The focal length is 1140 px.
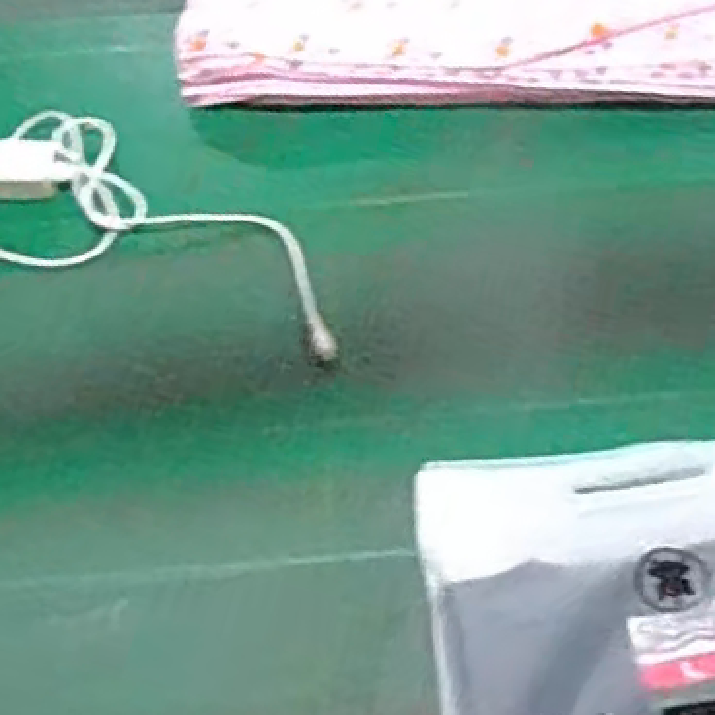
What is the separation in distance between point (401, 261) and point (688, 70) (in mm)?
257

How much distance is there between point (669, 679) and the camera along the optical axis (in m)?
0.548

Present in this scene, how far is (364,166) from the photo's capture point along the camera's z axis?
848mm

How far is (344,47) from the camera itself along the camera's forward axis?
2.816 ft

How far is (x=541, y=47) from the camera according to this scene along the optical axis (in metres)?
0.834

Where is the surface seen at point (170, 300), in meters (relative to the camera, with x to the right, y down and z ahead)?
(-0.126, -0.039, 0.775)

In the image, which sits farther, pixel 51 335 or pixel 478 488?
pixel 51 335

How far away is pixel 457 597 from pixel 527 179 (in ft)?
1.162

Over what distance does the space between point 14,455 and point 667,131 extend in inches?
19.71

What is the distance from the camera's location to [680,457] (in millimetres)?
635

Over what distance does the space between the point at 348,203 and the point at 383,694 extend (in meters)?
0.377

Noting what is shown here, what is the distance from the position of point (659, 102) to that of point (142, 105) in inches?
15.94

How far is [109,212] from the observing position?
31.73 inches

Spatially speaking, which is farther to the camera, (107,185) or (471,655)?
(107,185)

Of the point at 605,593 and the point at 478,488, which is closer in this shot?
the point at 605,593

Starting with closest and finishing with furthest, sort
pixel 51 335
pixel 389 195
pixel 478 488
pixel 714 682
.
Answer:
pixel 714 682 < pixel 478 488 < pixel 51 335 < pixel 389 195

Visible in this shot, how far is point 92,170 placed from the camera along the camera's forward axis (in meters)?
0.829

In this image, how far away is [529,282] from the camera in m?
0.816

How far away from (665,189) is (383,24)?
0.252 m

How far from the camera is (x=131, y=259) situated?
0.787 meters

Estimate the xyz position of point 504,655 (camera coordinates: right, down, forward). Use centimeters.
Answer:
(7.2, 14.6, 56.7)

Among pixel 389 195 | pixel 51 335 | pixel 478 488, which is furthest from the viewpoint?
pixel 389 195

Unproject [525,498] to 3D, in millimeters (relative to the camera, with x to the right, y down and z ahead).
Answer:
(92, 77, 628)
